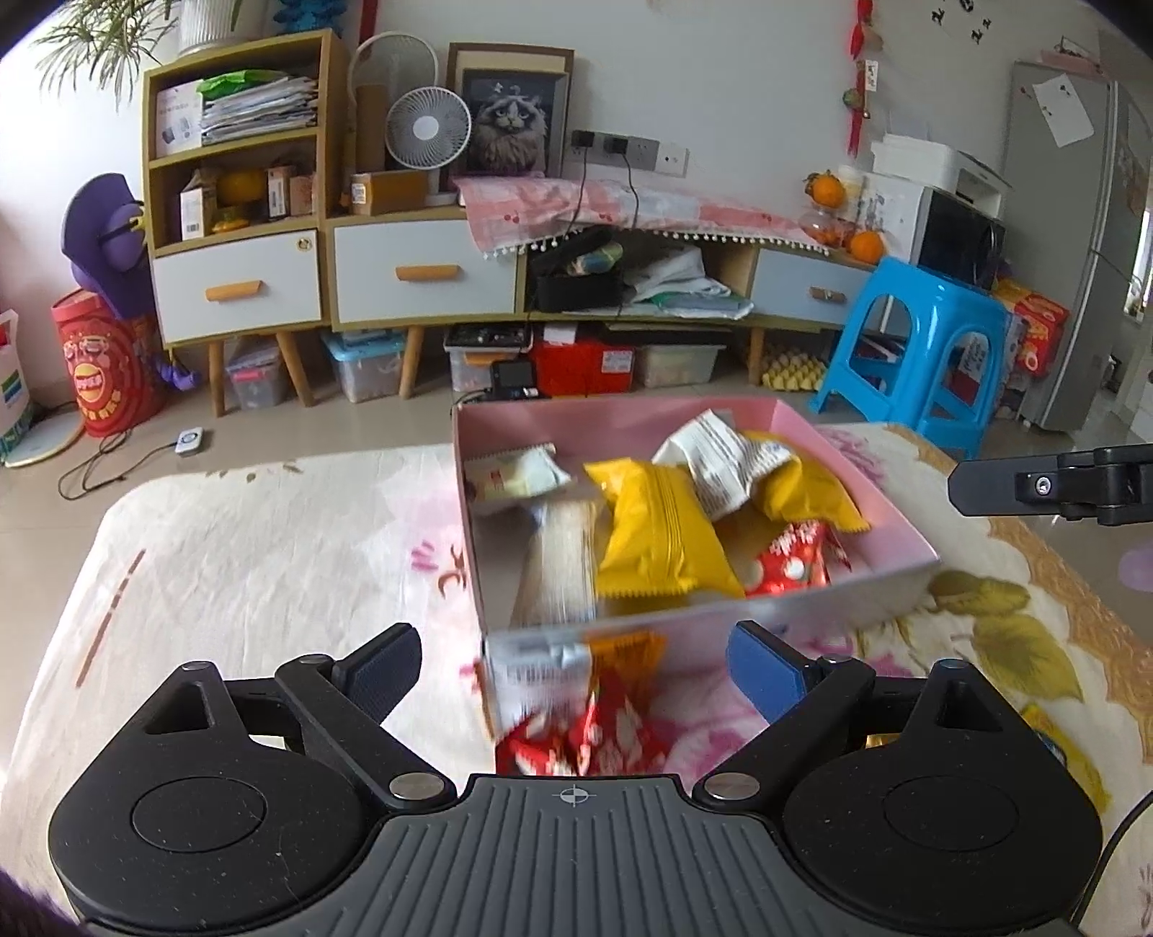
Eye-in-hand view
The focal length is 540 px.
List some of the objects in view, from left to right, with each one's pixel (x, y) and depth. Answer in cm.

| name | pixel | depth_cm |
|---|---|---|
| white electric fan | [401, 63] | 83.2 |
| white electric fan | [428, 128] | 86.7 |
| white snack packet | [499, 481] | 30.6 |
| framed cat picture | [516, 96] | 96.7 |
| white snack packet | [543, 677] | 19.2 |
| red plastic box | [586, 367] | 116.5 |
| red candy wrapper | [609, 737] | 18.6 |
| yellow snack bag | [635, 656] | 20.4 |
| yellow snack bag | [661, 541] | 25.2 |
| white snack packet | [725, 466] | 31.4 |
| red candy wrapper | [799, 557] | 26.7 |
| yellow snack bag | [803, 489] | 30.0 |
| pink storage box | [894, 567] | 24.0 |
| blue plastic stool | [910, 391] | 97.3 |
| black microwave oven | [954, 240] | 113.1 |

